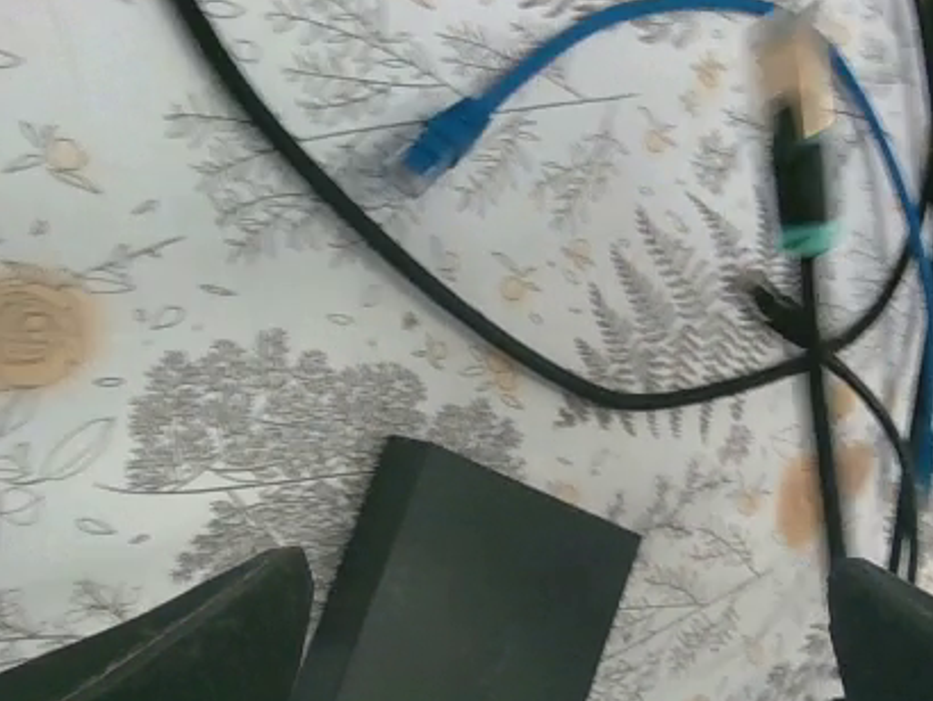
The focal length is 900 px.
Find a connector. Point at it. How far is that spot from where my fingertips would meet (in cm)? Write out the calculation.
Where the fingertips would meet: pixel (565, 573), depth ≈ 14.9 cm
Connector: pixel (447, 137), depth ≈ 26.4 cm
Ahead = object depth − fingertip depth = 26.4 − 14.9 = 11.5 cm
Right of the fingertips ≈ -3.6 cm
Down from the fingertips ≈ -11.5 cm
Straight-line distance = √(ahead² + right² + down²) = √(11.5² + (-3.6)² + (-11.5)²) = 16.7 cm
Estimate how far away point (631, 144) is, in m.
0.330
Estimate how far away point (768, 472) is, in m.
0.411
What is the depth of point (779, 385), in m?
0.409
